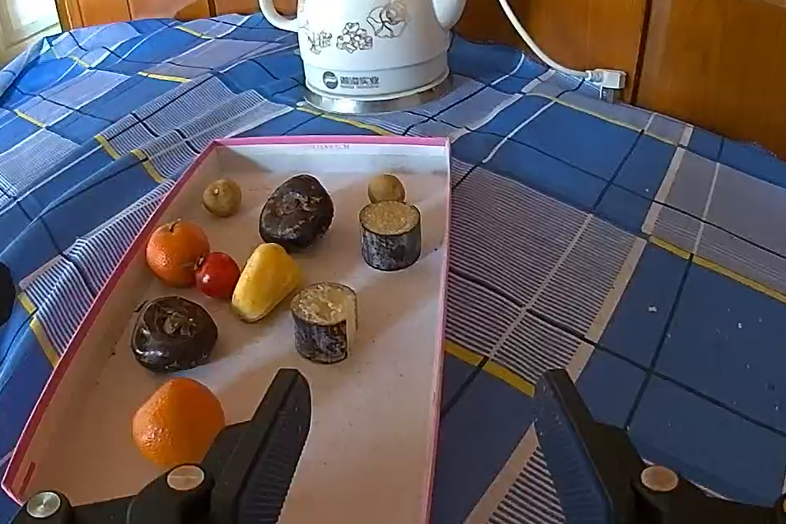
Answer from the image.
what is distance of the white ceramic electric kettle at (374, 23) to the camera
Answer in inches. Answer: about 16.1 in
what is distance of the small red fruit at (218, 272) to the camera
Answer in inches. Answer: about 10.5 in
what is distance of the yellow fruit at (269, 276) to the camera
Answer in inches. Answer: about 10.0 in
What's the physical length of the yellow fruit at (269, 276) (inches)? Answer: about 1.6 in
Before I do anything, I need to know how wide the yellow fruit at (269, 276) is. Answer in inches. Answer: about 1.1 in
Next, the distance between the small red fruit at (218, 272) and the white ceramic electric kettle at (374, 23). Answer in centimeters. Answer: about 26.2 cm
